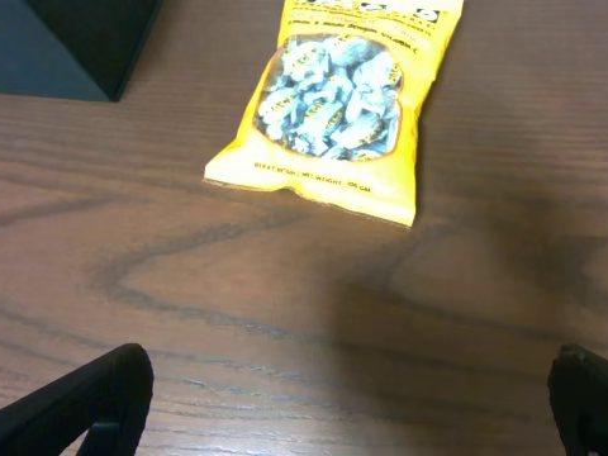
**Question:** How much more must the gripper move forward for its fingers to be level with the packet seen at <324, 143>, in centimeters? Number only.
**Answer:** 13.8

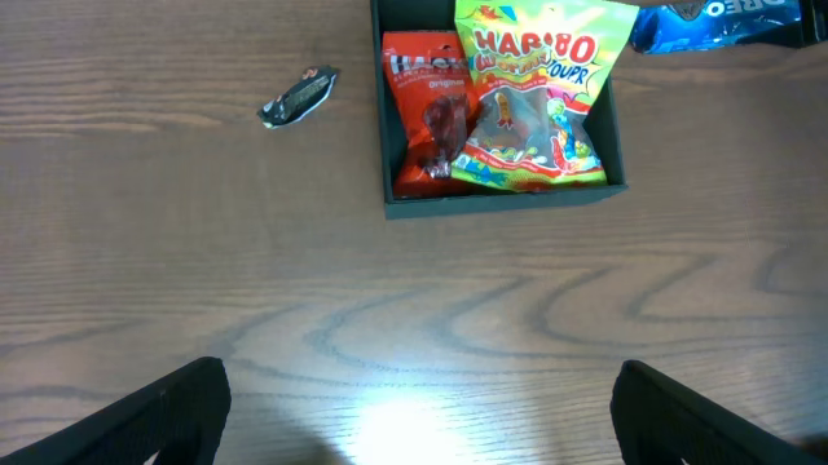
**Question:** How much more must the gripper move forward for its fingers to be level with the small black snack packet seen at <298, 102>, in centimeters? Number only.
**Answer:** 33.9

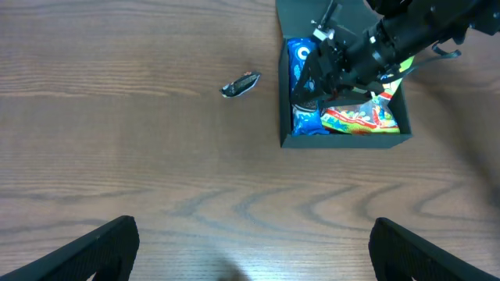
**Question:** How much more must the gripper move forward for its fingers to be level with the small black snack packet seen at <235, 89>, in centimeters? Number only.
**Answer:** 40.0

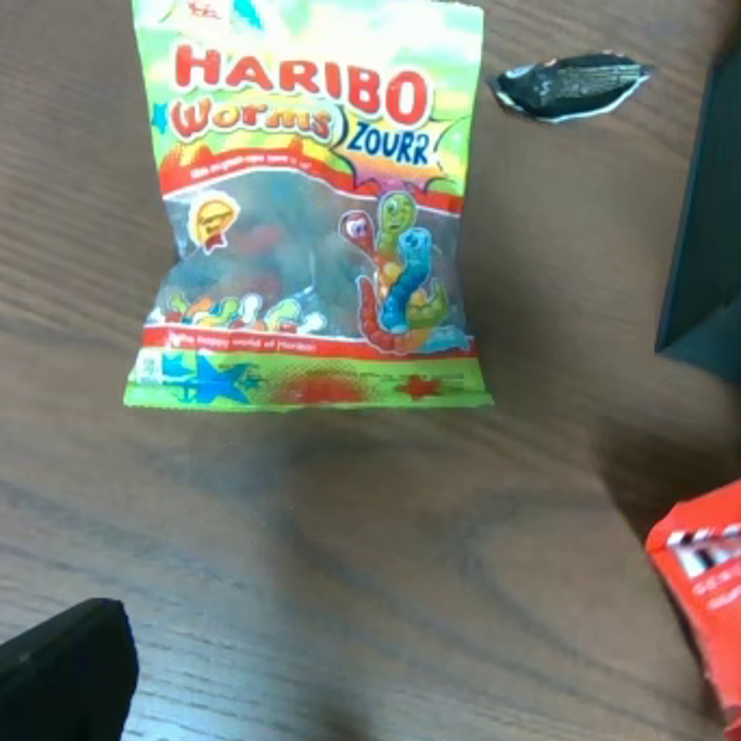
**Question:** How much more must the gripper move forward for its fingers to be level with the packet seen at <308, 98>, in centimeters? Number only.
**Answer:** 23.7

